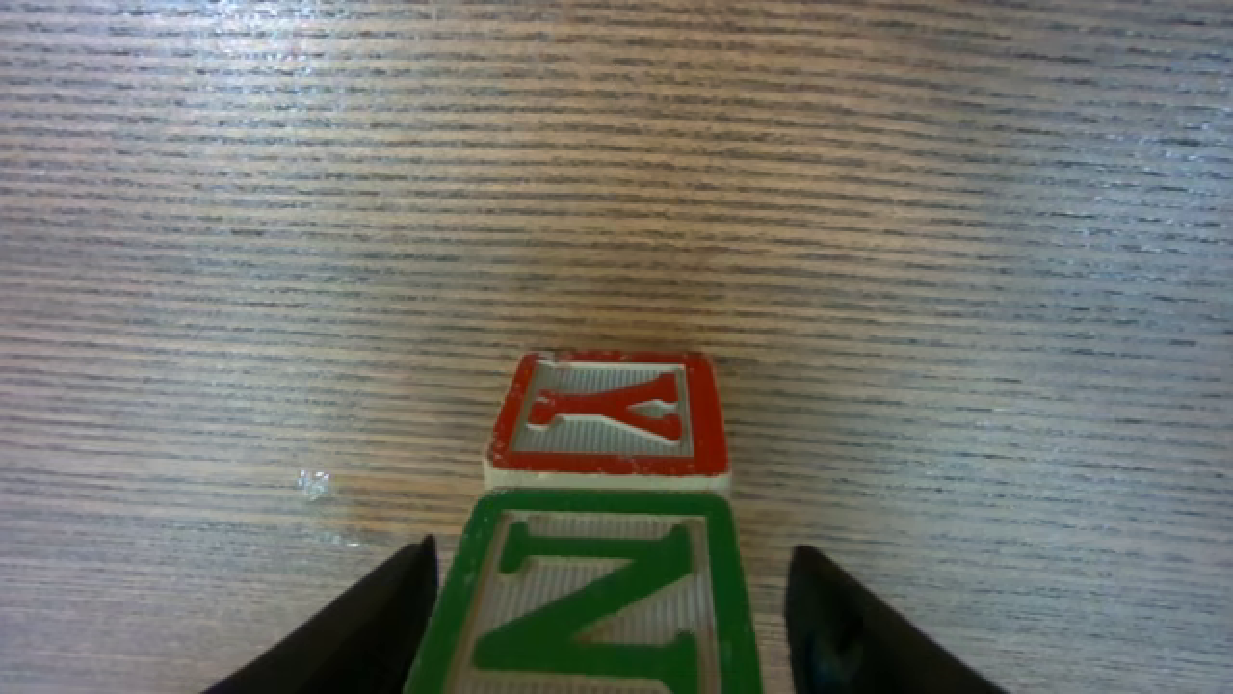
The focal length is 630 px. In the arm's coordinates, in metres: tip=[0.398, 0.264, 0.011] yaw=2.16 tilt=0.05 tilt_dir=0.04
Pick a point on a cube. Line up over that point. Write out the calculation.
Cube: at (592, 606)
Where the gripper would land: (613, 485)
Error right in the image ≈ -0.001 m
Error up in the image ≈ 0.025 m (as if seen from straight overhead; perspective puts the point's pixel below the landing spot)
Image right, in the arm's axes = (cos(yaw), sin(yaw)) = (cos(2.16), sin(2.16)) = (-0.556, 0.831)
Image up, in the arm's axes = (-sin(yaw), cos(yaw)) = (-0.831, -0.556)
Move = error right × image right + error up × image up = -0.001 × (-0.556, 0.831) + 0.025 × (-0.831, -0.556) = (-0.020, -0.015) m
Target = tip + move = (0.398, 0.264) + (-0.020, -0.015) = (0.378, 0.249) m
Distance to move = √((-0.020)² + (-0.015)²) = 0.025 m
Lined up before moving (within 0.02 m)? 0.025 ≥ 0.02, so no
